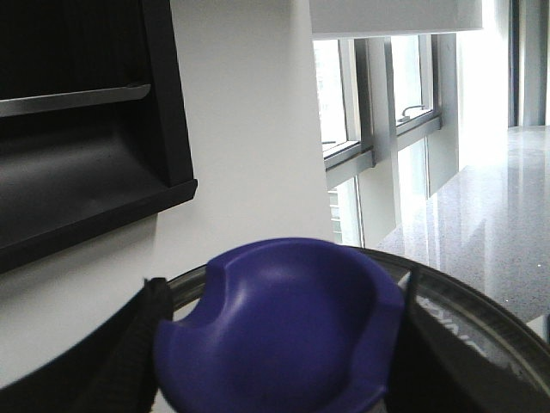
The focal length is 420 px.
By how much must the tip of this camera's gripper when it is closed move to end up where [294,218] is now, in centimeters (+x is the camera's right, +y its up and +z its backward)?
(3.3, -1.7, -61.7)

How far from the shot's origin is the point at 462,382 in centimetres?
7.0

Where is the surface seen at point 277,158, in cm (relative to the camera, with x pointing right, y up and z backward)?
(0.3, 4.9, -68.2)

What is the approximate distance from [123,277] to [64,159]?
15.4 cm

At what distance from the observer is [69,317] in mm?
423

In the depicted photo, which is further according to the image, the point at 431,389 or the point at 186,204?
the point at 186,204

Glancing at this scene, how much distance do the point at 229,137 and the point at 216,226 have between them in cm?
12.6

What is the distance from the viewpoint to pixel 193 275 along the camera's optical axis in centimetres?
18.7

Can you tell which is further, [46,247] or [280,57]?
[280,57]

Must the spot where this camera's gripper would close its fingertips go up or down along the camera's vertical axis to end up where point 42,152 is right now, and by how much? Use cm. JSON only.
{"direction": "up", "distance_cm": 6.5}

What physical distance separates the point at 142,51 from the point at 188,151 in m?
0.106

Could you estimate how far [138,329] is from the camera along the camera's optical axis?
0.086 meters

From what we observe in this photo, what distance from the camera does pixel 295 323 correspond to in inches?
4.27

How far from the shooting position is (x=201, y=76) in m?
0.545

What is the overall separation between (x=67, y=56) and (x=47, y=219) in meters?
0.161

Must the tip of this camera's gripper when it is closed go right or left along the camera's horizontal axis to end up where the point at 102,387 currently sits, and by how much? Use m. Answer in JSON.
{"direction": "left", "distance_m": 0.027}

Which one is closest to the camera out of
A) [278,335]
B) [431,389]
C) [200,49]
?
[431,389]

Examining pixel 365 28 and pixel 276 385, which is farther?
pixel 365 28

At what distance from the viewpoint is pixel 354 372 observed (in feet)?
0.301

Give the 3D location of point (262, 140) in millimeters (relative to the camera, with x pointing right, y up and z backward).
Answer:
(-20, 75, -650)

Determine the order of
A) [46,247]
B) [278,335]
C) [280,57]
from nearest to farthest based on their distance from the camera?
[278,335] < [46,247] < [280,57]

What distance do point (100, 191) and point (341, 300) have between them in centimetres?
33.8

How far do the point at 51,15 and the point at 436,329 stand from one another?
42.6cm

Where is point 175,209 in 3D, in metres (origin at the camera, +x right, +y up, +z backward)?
(-0.124, -0.025, -0.528)

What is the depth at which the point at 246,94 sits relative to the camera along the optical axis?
613mm

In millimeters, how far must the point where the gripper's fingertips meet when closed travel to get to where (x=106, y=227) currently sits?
310

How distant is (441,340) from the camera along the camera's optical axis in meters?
0.084
